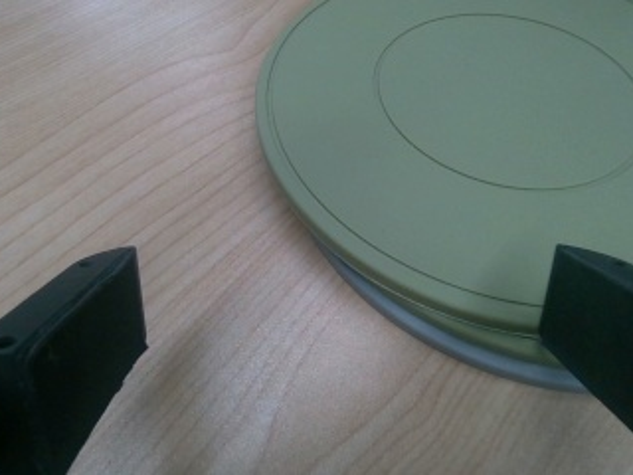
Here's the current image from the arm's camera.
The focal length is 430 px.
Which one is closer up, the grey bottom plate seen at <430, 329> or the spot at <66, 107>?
the grey bottom plate seen at <430, 329>

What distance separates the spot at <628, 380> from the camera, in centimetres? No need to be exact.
7 centimetres

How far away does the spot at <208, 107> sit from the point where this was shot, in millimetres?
157 millimetres

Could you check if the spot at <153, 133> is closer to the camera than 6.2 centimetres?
no

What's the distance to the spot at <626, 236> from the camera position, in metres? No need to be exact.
0.10 metres

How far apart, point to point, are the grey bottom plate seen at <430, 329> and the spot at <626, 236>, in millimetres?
50 millimetres

